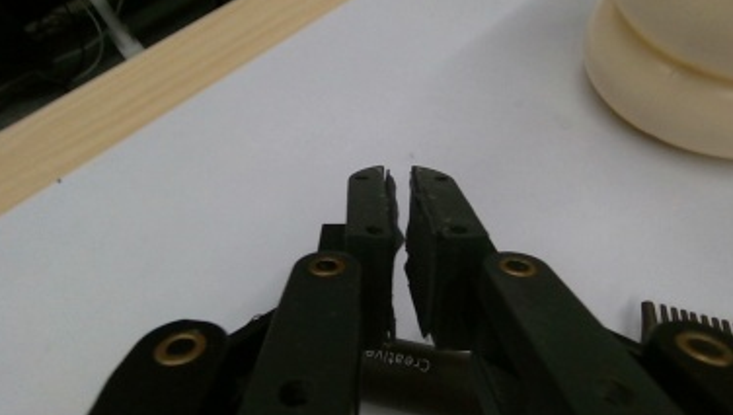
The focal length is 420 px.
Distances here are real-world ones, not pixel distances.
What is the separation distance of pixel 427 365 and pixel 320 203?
0.078 meters

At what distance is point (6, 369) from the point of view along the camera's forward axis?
14.7 centimetres

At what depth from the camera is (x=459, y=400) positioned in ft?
0.365

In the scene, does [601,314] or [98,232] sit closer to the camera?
[601,314]

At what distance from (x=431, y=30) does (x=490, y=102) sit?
60mm

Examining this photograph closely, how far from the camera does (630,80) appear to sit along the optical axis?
5.85 inches

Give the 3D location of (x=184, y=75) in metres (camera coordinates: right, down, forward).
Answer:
(-0.113, -0.082, 0.261)

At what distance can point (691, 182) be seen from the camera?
0.495 feet

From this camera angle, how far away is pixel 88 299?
158 millimetres

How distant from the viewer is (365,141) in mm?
183

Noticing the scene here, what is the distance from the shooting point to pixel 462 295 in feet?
0.265

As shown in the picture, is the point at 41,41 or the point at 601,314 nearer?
the point at 601,314

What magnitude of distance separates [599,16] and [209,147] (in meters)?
0.173

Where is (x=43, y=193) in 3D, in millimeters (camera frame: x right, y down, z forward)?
(-147, -6, 192)

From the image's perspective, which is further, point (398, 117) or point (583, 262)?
point (398, 117)

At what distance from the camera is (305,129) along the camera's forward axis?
0.628 feet

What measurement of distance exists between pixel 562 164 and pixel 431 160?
0.050 m

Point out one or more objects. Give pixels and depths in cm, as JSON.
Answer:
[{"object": "handle", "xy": [414, 365], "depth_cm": 11.5}]
